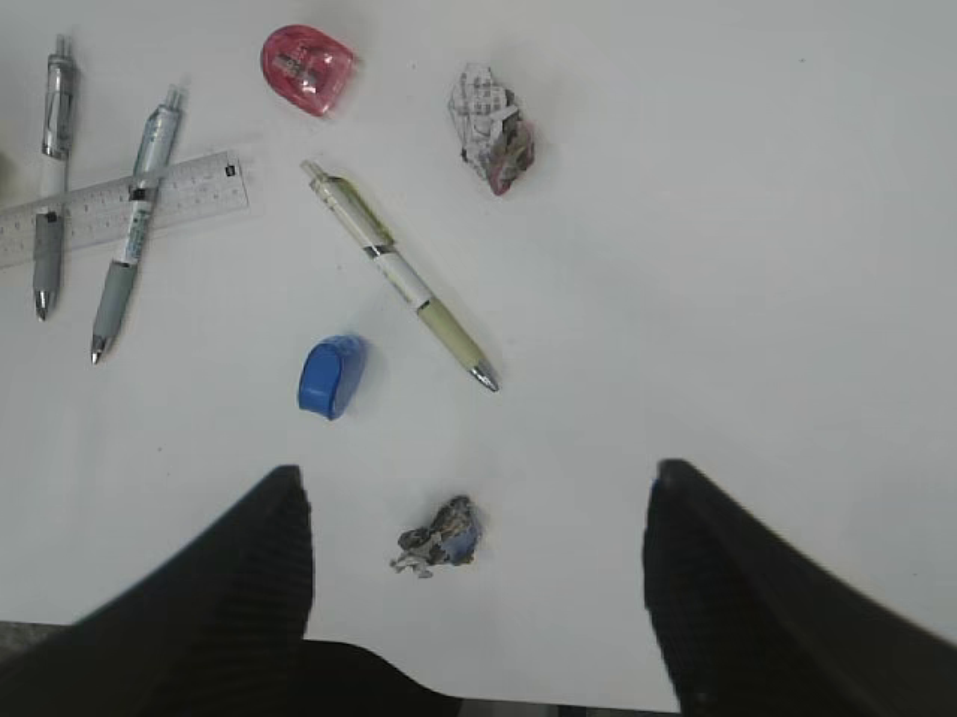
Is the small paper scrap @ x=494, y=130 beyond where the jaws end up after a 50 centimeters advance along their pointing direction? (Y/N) N
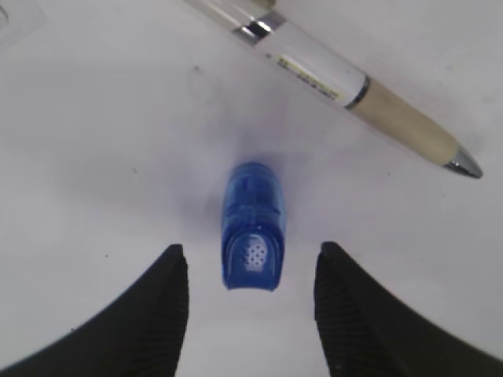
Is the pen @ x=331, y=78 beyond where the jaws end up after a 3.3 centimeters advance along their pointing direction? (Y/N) N
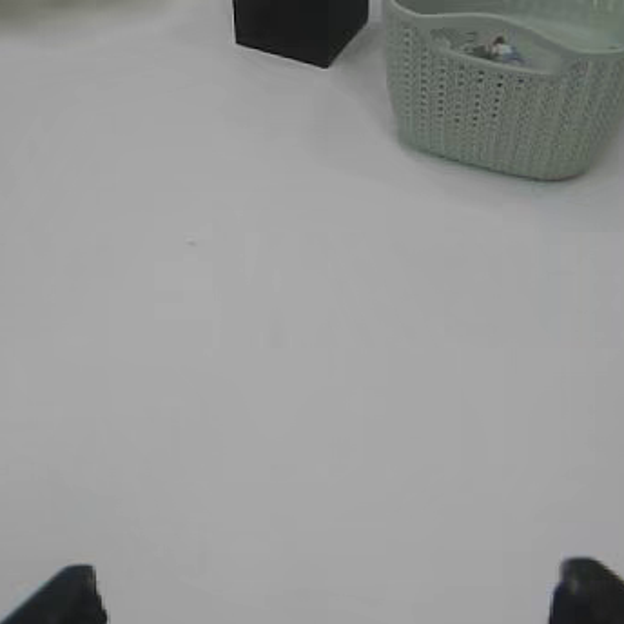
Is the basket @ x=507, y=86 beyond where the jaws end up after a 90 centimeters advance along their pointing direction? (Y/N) N
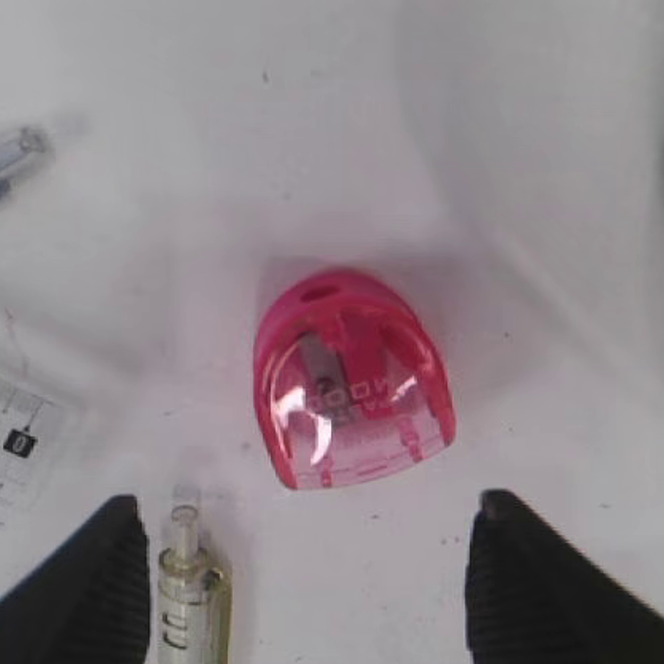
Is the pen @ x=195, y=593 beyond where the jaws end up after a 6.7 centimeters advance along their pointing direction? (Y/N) N
